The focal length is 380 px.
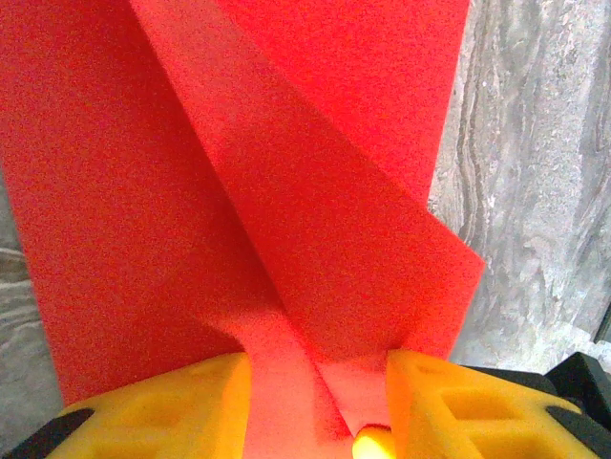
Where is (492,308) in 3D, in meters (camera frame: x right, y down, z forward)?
(0.092, 0.040, 0.189)

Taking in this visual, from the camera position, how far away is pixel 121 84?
54 millimetres

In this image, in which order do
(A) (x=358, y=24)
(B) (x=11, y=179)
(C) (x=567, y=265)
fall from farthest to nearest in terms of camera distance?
(C) (x=567, y=265) → (A) (x=358, y=24) → (B) (x=11, y=179)

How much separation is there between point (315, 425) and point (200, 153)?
9.0 centimetres

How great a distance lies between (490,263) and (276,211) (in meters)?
0.127

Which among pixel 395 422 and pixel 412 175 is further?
pixel 412 175

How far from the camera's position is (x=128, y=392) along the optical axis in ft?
0.226

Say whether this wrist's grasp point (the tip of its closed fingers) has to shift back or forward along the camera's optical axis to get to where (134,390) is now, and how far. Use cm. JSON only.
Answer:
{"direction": "back", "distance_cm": 2.3}

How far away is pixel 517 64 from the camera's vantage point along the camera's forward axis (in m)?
0.124

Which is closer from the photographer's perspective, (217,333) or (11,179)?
(11,179)

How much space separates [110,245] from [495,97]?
4.78 inches

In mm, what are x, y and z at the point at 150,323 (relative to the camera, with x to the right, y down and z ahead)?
(-30, 17, 70)

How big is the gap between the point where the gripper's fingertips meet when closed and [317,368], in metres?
0.009

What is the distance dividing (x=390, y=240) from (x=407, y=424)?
40 millimetres

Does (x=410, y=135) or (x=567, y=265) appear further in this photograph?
(x=567, y=265)

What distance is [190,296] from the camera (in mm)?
73

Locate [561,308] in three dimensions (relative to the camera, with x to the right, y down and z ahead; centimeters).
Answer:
(19.4, 6.0, 28.6)

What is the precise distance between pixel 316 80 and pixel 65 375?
71 millimetres

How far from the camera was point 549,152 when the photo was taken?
0.544 ft

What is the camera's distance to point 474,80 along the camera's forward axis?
112 millimetres

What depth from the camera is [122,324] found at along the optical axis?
0.218ft

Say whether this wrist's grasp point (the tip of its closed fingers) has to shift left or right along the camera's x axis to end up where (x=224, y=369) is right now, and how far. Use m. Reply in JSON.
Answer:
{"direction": "left", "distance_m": 0.019}

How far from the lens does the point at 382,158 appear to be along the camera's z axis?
0.304 feet

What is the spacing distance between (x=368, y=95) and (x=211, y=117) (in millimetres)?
37

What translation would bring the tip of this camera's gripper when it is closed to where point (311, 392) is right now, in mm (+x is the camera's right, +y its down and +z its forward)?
(-1, 11, 14)

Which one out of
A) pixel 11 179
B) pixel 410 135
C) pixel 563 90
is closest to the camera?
pixel 11 179

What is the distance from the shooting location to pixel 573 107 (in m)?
0.165
